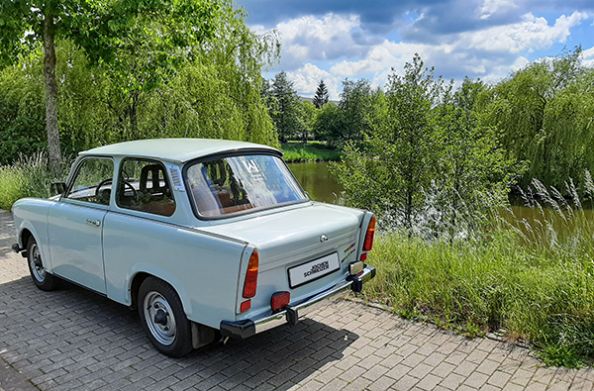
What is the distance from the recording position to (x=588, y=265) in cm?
443

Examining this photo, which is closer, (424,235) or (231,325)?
(231,325)

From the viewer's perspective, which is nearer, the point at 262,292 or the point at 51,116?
the point at 262,292

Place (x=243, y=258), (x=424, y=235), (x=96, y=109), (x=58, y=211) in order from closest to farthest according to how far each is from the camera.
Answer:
(x=243, y=258) < (x=58, y=211) < (x=424, y=235) < (x=96, y=109)

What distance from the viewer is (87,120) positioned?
14.2 meters

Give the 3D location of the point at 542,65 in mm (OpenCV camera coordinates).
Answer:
(13266, -7022, 23625)

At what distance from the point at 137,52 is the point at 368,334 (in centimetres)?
1029

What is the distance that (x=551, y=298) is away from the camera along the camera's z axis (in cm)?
406

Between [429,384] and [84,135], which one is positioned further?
[84,135]

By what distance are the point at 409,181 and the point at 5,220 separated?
31.3 feet

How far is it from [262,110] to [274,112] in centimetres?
168

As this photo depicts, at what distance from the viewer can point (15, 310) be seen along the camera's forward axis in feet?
16.0

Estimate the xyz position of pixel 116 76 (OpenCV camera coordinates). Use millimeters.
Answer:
(-4888, -3214, 11805)

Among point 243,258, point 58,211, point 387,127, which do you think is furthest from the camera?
point 387,127

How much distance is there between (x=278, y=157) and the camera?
4547 mm

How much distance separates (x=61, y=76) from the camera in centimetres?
1446

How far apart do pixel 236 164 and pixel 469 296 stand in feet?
8.95

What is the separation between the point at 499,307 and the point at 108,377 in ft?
11.9

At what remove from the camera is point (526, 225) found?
5492mm

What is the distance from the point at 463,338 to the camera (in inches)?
160

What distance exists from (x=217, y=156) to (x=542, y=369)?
10.6 feet

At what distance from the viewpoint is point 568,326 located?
379cm

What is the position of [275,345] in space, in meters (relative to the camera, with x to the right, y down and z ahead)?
(-0.20, 1.38, 4.00)
